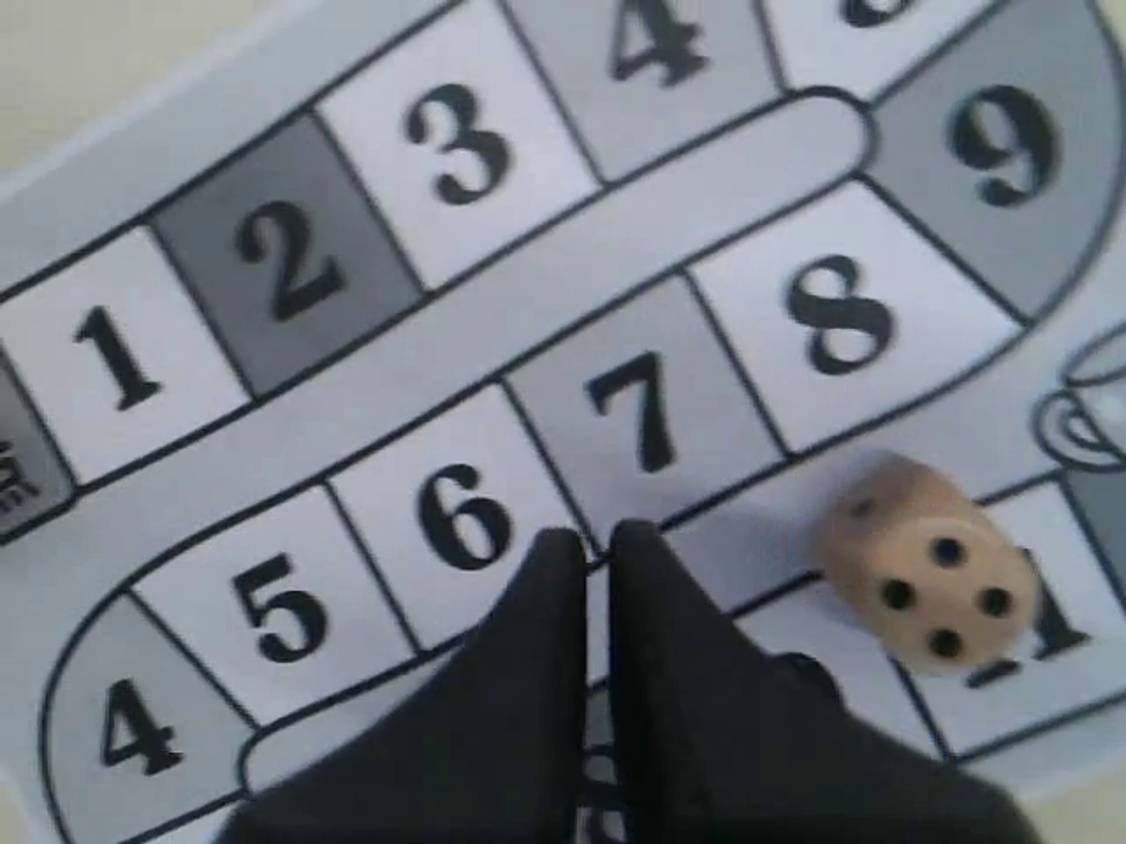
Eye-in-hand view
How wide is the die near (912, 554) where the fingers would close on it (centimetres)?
around 2.8 cm
